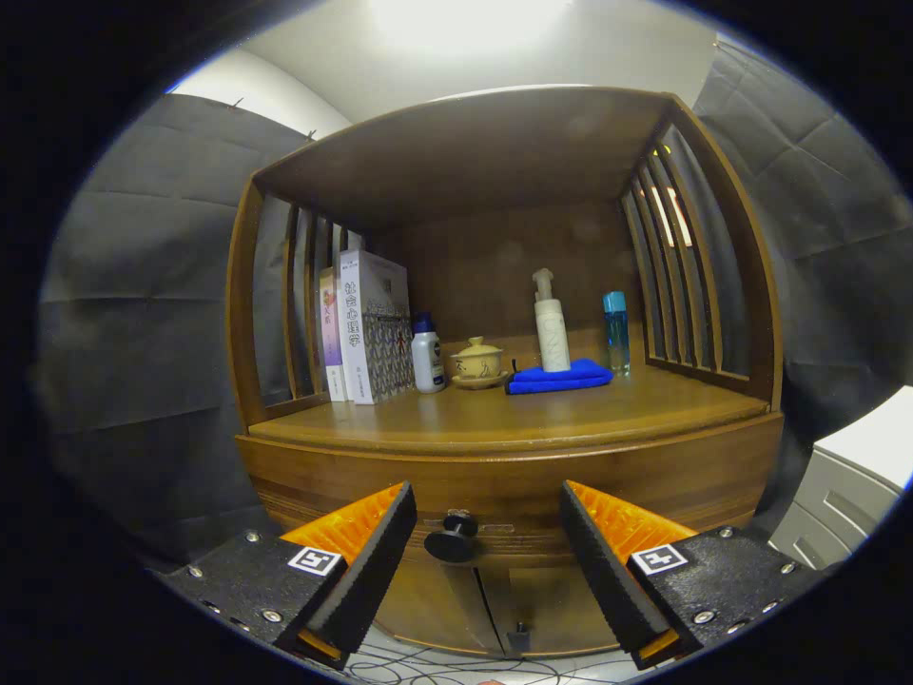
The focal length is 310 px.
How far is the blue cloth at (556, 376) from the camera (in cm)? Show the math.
Actual size: about 13.5 cm
Edges: (509, 382), (609, 370)
Apparent size = sqrt((609 - 509)^2 + (382 - 370)^2) = 101 px
Distance = focal length * actual size / apparent size = 310 * 13.5 / 101 = 41.4 cm
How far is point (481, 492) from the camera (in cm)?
21.6
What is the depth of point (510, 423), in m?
0.27
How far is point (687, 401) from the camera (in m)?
0.25
